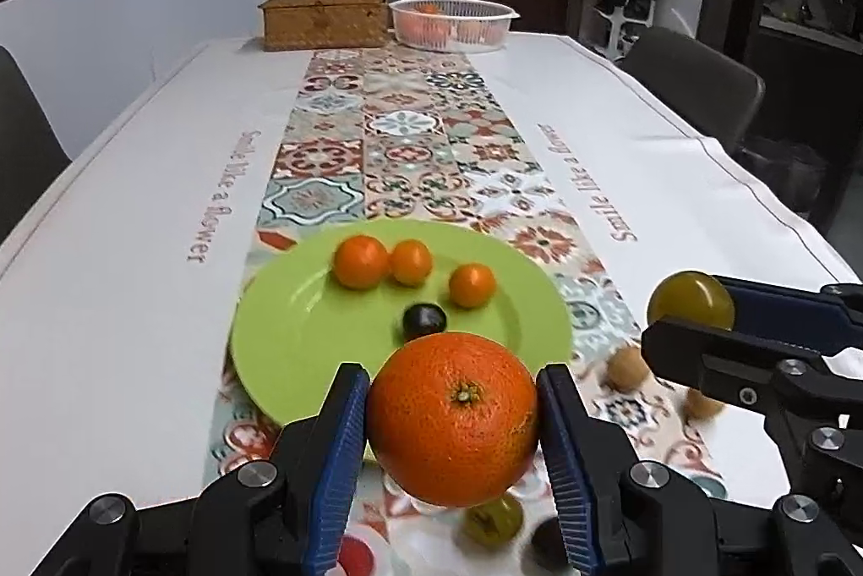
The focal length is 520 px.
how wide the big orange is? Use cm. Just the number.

3.7

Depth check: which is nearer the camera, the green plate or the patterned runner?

green plate

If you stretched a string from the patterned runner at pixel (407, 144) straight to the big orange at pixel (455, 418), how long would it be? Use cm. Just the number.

52.3

